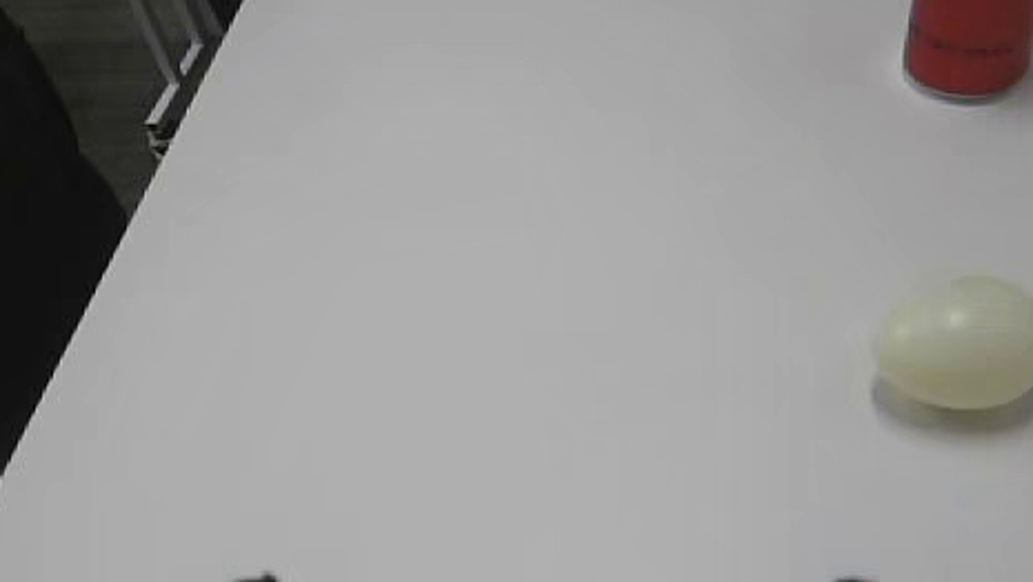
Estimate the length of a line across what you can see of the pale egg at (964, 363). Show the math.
Actual size: about 4.4 cm
Endpoints: (964, 278), (964, 412)
Size in the image = 412 - 278 = 134 px
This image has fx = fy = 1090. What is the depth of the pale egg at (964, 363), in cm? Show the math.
Depth = focal length * actual size / size in the image = 1090 * 4.4 / 134 = 35.8 cm
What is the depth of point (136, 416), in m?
0.411
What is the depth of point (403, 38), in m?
0.550
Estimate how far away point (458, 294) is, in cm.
43.5
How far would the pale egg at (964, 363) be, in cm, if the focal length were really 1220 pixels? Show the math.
Depth = focal length * actual size / size in the image = 1220 * 4.4 / 134 = 40.1 cm
